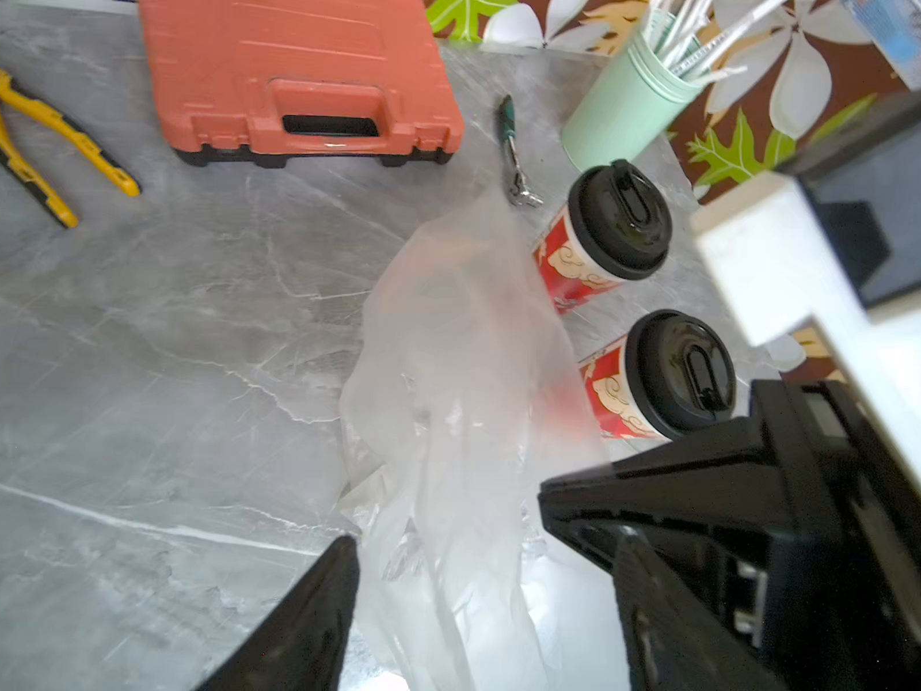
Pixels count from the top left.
### From the wrist camera view, how far is the orange toolbox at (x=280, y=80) from the fingertips, in cm?
40 centimetres

